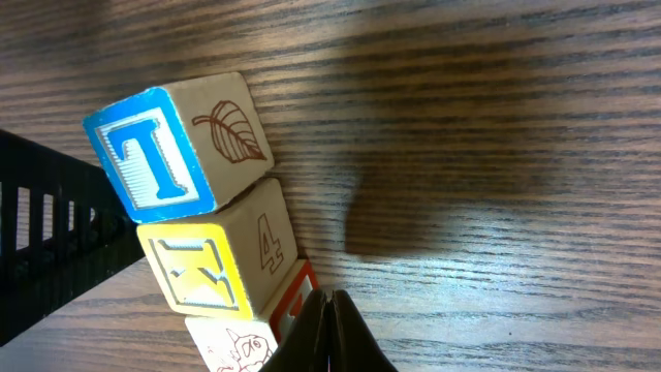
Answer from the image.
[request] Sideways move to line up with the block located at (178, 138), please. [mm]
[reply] left by 33
